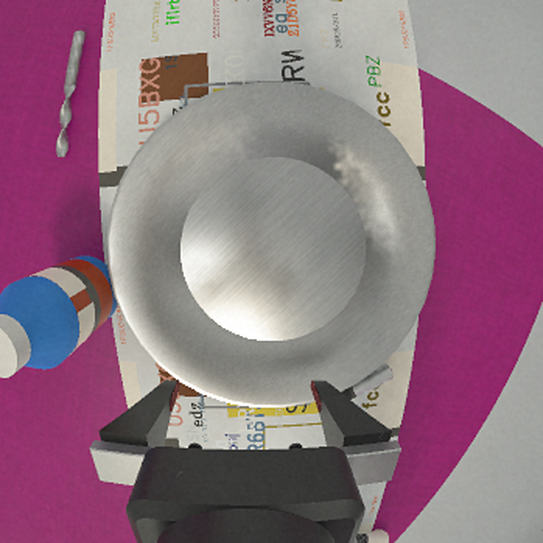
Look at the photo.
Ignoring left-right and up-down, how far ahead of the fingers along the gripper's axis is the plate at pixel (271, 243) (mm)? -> 83mm
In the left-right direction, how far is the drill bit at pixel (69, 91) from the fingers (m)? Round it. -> left 0.13m
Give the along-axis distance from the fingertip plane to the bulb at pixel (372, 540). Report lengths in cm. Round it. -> 6cm
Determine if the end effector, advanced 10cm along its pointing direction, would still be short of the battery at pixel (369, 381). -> no
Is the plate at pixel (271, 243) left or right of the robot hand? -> right
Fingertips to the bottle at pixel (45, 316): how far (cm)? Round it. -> 11cm
